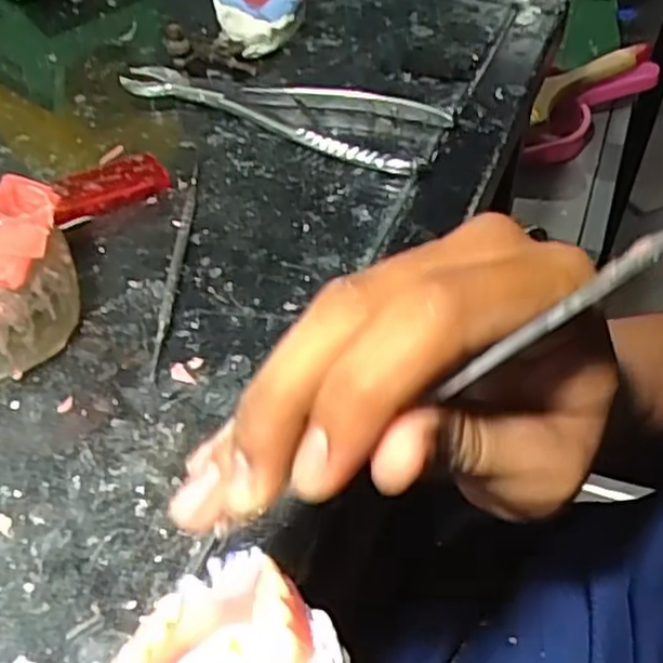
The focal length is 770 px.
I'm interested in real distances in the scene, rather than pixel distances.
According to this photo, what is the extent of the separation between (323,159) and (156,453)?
0.651 ft

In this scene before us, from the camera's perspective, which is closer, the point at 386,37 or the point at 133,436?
the point at 133,436

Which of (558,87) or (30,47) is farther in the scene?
(558,87)

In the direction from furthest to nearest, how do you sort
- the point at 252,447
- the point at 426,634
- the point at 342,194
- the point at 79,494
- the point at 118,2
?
the point at 118,2, the point at 342,194, the point at 426,634, the point at 79,494, the point at 252,447

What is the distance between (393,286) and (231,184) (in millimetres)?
243

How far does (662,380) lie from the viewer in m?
0.276

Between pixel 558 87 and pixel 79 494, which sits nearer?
pixel 79 494

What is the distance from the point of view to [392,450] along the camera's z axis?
0.557 feet

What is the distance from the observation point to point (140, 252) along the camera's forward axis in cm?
36.9

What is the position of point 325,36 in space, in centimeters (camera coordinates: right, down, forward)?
(-0.4, -19.5, 51.4)

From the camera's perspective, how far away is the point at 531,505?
20.2 cm

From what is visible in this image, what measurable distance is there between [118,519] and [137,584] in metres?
0.027

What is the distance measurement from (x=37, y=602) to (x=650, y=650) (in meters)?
0.192

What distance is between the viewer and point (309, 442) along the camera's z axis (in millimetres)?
170

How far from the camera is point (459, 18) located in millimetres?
538

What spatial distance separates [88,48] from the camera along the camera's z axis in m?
0.520

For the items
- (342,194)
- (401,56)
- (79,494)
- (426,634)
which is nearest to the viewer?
(79,494)

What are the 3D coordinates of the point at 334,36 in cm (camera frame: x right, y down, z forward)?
(0.2, -19.5, 51.6)

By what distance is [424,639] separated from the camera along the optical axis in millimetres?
306

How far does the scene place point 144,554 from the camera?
0.855 feet

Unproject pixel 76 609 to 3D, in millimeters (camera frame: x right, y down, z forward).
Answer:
(-82, 89, 247)

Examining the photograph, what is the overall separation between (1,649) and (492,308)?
18.5 cm

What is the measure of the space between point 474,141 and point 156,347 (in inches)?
8.85
